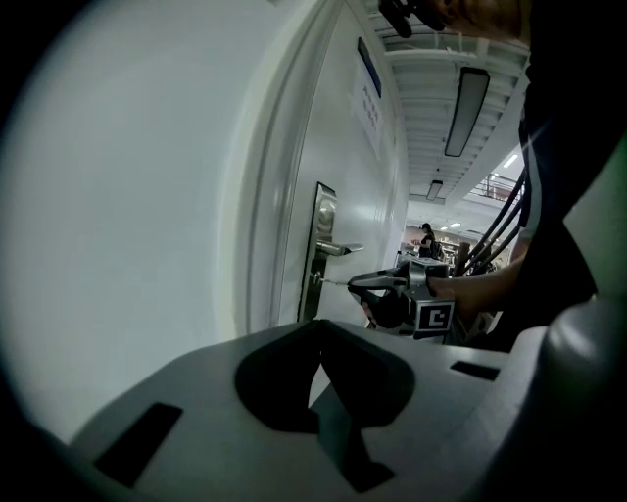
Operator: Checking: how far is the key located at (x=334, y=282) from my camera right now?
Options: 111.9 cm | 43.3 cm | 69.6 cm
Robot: 43.3 cm
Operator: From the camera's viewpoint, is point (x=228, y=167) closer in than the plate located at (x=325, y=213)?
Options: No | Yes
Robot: Yes
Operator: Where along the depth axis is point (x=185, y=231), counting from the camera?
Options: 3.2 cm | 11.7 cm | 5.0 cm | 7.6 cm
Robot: 11.7 cm
